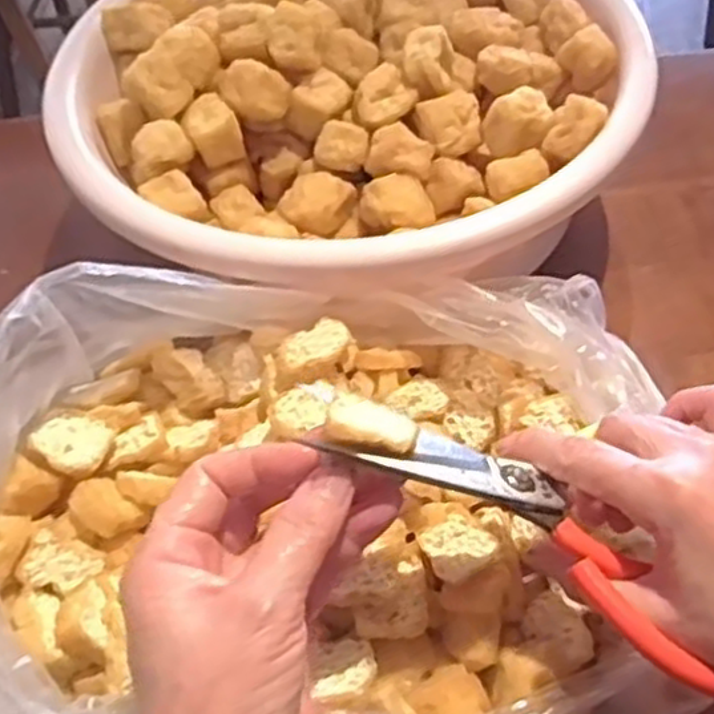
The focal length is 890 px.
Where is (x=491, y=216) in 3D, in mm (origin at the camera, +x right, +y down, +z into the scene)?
(70, -73, 452)

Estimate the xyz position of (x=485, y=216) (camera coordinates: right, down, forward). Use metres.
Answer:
(0.068, -0.073, 0.452)

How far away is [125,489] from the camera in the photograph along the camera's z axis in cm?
40.9

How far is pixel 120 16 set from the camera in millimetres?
566

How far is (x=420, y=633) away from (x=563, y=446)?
0.342ft

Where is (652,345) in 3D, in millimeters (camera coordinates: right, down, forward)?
(185, -7, 533)

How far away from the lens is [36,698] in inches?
13.26

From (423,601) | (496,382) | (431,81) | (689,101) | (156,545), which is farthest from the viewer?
(689,101)

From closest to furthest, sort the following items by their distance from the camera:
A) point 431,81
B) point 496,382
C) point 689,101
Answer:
point 496,382 < point 431,81 < point 689,101

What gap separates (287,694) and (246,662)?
0.056ft

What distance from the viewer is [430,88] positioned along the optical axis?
0.516m

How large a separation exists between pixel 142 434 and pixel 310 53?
0.239 metres

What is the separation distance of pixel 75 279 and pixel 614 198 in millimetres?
379

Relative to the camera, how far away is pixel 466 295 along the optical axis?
422 millimetres

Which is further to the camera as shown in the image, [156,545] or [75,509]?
[75,509]

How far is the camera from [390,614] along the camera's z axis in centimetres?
37.6

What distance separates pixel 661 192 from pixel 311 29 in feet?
0.865

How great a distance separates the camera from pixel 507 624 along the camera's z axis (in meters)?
0.380

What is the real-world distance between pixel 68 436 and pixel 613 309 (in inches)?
12.98

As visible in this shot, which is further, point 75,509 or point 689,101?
point 689,101

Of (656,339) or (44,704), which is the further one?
(656,339)

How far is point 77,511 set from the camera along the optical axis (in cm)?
40.1

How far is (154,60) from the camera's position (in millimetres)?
510
